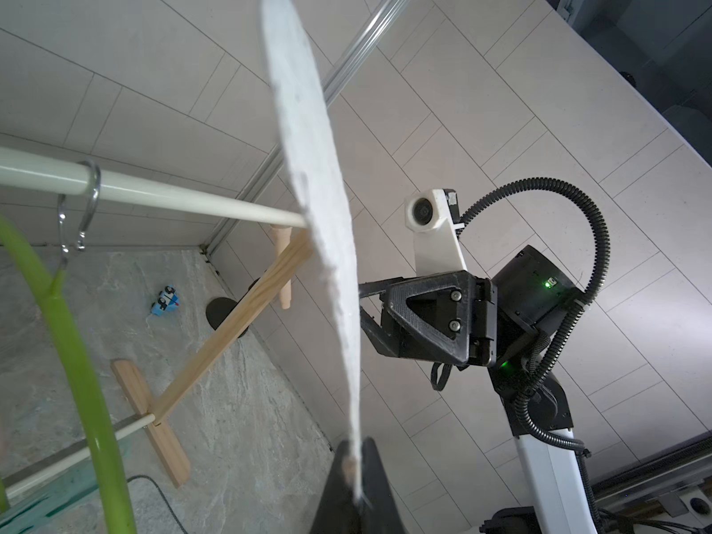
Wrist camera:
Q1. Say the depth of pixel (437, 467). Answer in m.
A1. Estimated at 0.713 metres.

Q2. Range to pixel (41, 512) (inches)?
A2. About 7.0 inches.

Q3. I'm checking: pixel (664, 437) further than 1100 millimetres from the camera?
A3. no

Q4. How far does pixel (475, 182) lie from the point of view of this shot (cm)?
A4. Close to 64.9 centimetres.

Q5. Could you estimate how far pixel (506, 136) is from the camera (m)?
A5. About 0.623 metres from the camera.

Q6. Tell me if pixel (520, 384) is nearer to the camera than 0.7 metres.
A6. yes

